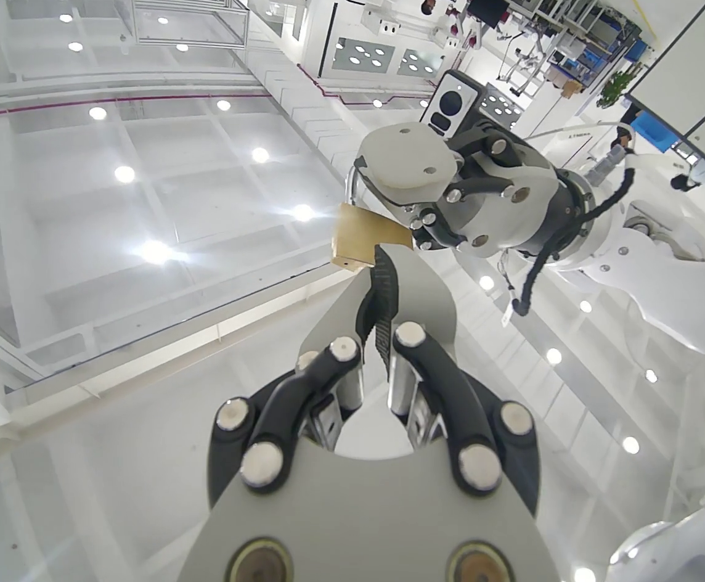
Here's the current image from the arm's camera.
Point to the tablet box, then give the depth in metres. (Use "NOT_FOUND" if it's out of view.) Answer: NOT_FOUND
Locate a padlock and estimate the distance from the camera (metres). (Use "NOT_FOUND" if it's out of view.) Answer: (363,238), 0.17 meters
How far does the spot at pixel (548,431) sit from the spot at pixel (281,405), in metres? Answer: 4.36
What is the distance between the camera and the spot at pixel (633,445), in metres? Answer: 3.56
